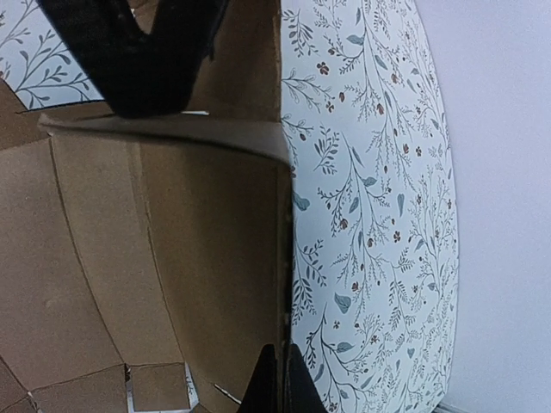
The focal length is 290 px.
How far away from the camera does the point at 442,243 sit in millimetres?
460

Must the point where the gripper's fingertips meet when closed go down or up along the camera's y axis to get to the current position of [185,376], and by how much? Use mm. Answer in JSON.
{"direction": "down", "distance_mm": 72}

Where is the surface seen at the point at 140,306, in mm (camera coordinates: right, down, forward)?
(-88, 66, 169)

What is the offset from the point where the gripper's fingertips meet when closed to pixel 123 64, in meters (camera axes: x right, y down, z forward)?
(-0.028, -0.077, -0.051)

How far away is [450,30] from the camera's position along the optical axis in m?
0.42

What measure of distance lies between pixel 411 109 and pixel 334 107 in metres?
0.18

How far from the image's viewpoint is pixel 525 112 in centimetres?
35.4

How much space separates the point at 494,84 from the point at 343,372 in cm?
52.2

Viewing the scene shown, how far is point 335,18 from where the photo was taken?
12.40 inches

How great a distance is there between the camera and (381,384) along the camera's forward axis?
37.2 centimetres

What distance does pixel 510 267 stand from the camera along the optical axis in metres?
0.42

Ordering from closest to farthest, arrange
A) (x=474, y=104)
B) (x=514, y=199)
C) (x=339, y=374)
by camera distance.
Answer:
(x=339, y=374)
(x=514, y=199)
(x=474, y=104)

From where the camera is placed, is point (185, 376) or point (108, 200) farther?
point (185, 376)

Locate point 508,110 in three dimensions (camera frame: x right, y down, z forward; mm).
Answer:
(400, -163, 380)

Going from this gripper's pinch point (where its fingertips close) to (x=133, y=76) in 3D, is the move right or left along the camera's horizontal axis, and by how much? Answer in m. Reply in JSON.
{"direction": "left", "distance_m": 0.027}

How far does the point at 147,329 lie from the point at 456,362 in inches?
27.05

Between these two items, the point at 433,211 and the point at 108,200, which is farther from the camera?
the point at 433,211

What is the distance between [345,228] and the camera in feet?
1.04

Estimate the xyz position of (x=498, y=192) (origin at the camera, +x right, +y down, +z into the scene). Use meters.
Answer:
(0.401, -0.023, 0.428)

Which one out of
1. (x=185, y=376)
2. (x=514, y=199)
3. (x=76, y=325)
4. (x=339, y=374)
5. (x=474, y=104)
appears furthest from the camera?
(x=474, y=104)

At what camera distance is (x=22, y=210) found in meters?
0.12

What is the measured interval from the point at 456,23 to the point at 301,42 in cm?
37.4

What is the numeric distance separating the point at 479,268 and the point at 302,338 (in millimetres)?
424

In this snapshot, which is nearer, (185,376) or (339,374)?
(185,376)

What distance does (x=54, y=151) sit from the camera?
0.13 meters

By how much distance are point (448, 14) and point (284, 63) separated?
41.7cm

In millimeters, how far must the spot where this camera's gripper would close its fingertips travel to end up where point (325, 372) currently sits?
26
